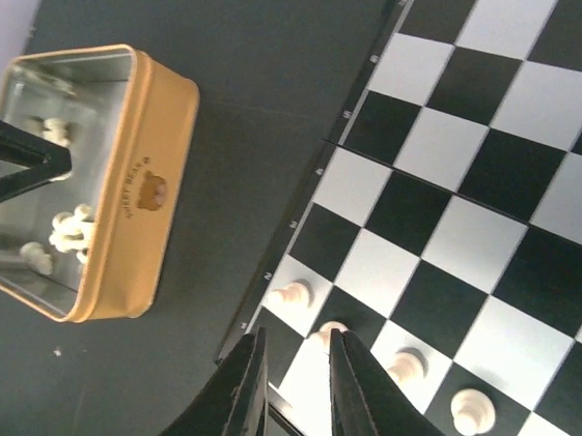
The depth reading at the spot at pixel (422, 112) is 0.192 meters.
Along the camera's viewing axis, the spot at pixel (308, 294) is 0.206 meters out.
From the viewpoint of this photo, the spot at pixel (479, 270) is 0.169 meters away.
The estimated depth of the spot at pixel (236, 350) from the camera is 0.079 meters.
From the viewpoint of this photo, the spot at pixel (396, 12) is 0.206 meters away.
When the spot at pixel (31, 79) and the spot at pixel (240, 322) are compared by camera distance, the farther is the spot at pixel (31, 79).
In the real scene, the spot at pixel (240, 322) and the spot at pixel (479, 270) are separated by 0.128 meters, point to point.
